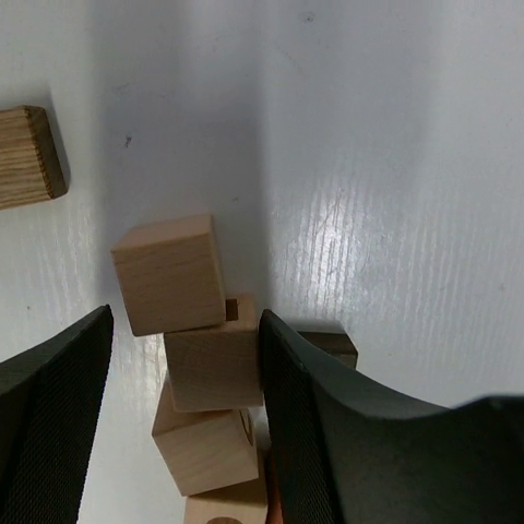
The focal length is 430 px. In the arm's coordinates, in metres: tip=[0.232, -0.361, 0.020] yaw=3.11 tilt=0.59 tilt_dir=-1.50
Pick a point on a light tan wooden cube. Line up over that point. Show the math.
Light tan wooden cube: at (207, 450)
Going straight down, the gripper lands at: (183, 315)
Gap right in the picture ≈ 0.010 m
Gap up in the picture ≈ -0.043 m
Picture right, in the arm's axes = (cos(yaw), sin(yaw)) = (cos(3.11), sin(3.11)) = (-1.000, 0.032)
Picture up, in the arm's axes = (-sin(yaw), cos(yaw)) = (-0.032, -1.000)
Move = gap right · picture right + gap up · picture up = 0.010 · (-1.000, 0.032) + (-0.043) · (-0.032, -1.000) = (-0.009, 0.043) m
Target = tip + move = (0.232, -0.361) + (-0.009, 0.043) = (0.223, -0.318) m
Distance to move = √((-0.009)² + 0.043²) = 0.044 m
Lined up to begin with (within 0.02 m)? 0.044 ≥ 0.02, so no
